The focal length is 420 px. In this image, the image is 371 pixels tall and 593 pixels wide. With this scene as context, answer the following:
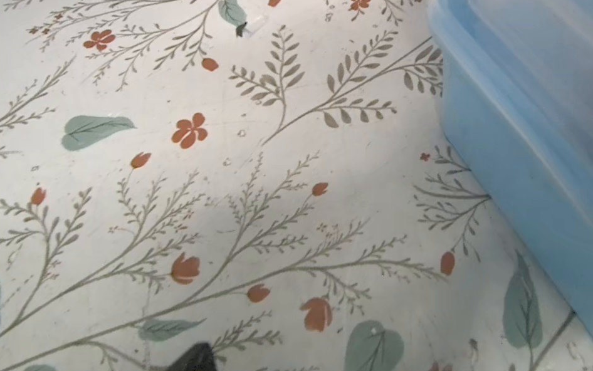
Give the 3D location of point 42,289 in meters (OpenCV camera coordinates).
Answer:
(-0.092, 0.035, 0.202)

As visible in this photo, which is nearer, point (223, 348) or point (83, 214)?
point (223, 348)

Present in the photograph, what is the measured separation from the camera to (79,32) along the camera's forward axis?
259mm

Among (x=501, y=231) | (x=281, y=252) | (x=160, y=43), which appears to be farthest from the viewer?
(x=160, y=43)

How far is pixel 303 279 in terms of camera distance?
0.175 m

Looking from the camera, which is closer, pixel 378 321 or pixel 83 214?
pixel 378 321

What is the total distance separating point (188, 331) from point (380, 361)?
72 mm

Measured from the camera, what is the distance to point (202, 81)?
8.90 inches

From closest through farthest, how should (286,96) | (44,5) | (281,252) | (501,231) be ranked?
(501,231) < (281,252) < (286,96) < (44,5)

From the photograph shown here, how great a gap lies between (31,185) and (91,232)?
39 mm

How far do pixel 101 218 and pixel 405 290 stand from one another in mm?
130

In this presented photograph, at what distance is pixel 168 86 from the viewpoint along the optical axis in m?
0.229

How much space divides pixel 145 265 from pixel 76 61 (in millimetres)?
117

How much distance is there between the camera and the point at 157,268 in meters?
0.193

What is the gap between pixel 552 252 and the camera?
13.2cm

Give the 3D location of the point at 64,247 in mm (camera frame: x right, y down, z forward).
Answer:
(-88, 21, 207)

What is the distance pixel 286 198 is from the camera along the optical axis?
0.190 m

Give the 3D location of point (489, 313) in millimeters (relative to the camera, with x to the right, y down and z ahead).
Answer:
(71, 45, 151)

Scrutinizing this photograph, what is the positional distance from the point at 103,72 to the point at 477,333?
8.35 inches

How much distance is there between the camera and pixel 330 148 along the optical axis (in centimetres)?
19.4

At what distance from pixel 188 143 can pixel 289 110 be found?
1.85 inches

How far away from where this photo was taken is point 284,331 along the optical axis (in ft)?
0.558

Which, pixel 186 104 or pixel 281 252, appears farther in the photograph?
pixel 186 104
